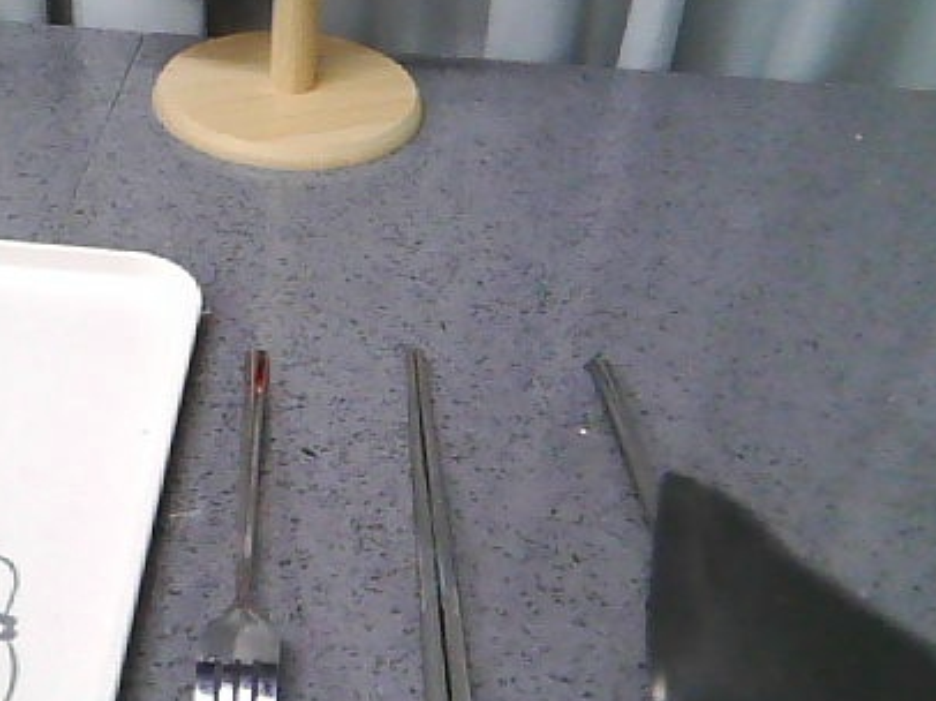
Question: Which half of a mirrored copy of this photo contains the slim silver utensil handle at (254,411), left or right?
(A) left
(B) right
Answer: (B)

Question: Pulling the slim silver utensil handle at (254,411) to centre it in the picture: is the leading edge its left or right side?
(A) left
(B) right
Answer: (B)

